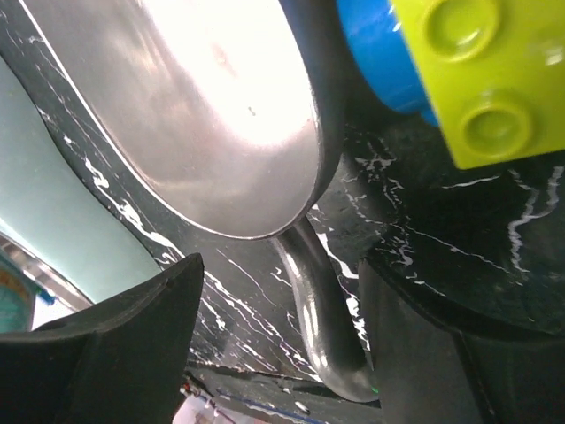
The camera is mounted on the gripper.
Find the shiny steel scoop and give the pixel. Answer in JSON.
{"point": [203, 114]}
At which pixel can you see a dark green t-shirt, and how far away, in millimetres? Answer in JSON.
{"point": null, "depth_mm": null}
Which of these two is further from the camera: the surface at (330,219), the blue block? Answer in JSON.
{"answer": "surface at (330,219)"}
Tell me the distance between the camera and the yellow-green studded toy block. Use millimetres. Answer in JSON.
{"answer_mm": 48}
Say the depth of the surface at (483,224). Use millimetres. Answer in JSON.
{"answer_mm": 110}
